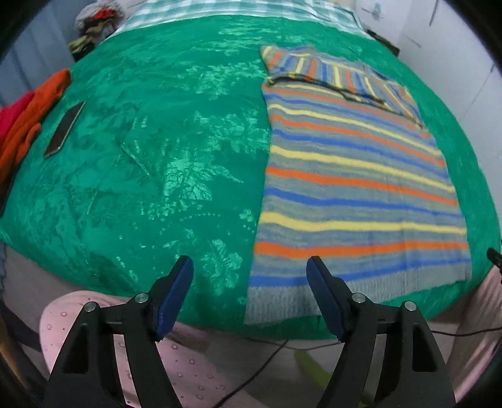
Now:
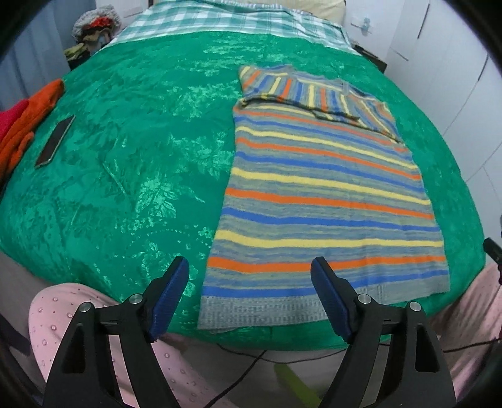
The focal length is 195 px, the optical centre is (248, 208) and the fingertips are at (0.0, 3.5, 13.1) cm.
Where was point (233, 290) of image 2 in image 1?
[281, 278]
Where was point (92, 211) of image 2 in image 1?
[112, 196]
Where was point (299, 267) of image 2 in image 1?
[346, 251]
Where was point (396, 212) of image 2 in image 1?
[426, 197]
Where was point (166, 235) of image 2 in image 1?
[202, 219]
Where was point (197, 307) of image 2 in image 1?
[242, 300]
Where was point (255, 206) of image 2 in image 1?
[298, 187]
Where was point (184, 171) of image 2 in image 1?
[216, 150]
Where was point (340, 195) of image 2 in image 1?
[377, 178]
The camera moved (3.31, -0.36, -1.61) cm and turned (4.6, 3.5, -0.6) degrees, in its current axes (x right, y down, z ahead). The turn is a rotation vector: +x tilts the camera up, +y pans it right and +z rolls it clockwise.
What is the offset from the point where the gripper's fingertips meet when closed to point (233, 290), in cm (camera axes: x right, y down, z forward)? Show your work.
Same point in image 1: (281, 278)
Lens distortion: too large to triangulate
Estimated depth ≈ 17.3 cm
Right of the camera ≈ -1.5 cm
Down from the camera ≈ 7.8 cm
Offset = (right, down, depth) − fingertips = (-1.5, 7.8, 17.3) − (0.0, 3.5, 13.1) = (-1.5, 4.3, 4.2) cm
Between the fingers? no
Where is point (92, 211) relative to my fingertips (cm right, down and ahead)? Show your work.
Same point in image 1: (112, 196)
Lens distortion: too large to triangulate
Estimated depth ≈ 19.9 cm
Right of the camera ≈ -20.9 cm
Down from the camera ≈ 0.4 cm
Offset = (right, down, depth) − fingertips = (-20.9, 0.4, 19.9) − (0.0, 3.5, 13.1) = (-20.9, -3.1, 6.8) cm
Between the fingers? no
